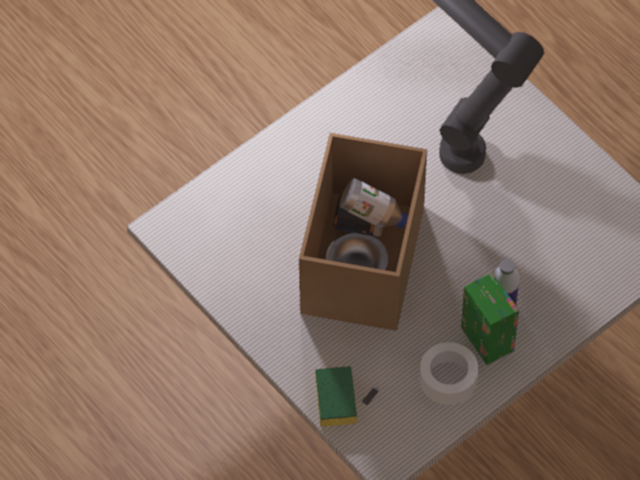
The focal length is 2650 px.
- sensor-to-spot at (334, 300) distance (m): 5.28
- the box at (489, 318) depth from viewpoint (m): 5.16
- depth to the bottle at (372, 205) (m): 5.29
- camera-to-sponge at (335, 396) distance (m): 5.22
- lens-to-spot at (321, 389) distance (m): 5.23
- the spot at (119, 384) depth from viewpoint (m): 6.02
